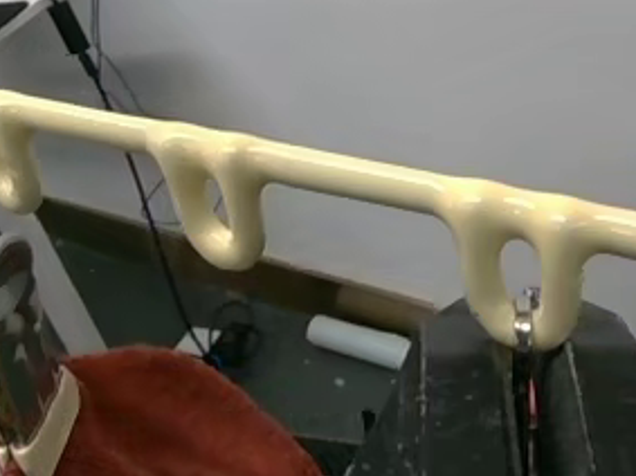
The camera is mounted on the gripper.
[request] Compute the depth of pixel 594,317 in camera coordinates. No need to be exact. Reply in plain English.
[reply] From the look of it, pixel 594,317 is 8 centimetres from the camera.
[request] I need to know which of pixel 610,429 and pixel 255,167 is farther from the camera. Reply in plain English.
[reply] Between pixel 610,429 and pixel 255,167, the greater distance from the camera belongs to pixel 255,167.
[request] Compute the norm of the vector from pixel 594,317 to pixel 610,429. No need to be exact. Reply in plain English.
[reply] Going straight from pixel 594,317 to pixel 610,429 covers 2 centimetres.
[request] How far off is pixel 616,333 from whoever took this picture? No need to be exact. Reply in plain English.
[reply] In this image, the depth of pixel 616,333 is roughly 8 centimetres.
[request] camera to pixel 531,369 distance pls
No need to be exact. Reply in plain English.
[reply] The distance from the camera to pixel 531,369 is 8 centimetres.
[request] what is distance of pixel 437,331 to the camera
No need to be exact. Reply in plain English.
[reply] From where the picture was taken, pixel 437,331 is about 9 centimetres away.
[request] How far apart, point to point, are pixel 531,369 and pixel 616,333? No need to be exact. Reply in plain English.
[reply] Pixel 616,333 lies at a distance from pixel 531,369 of about 1 centimetre.
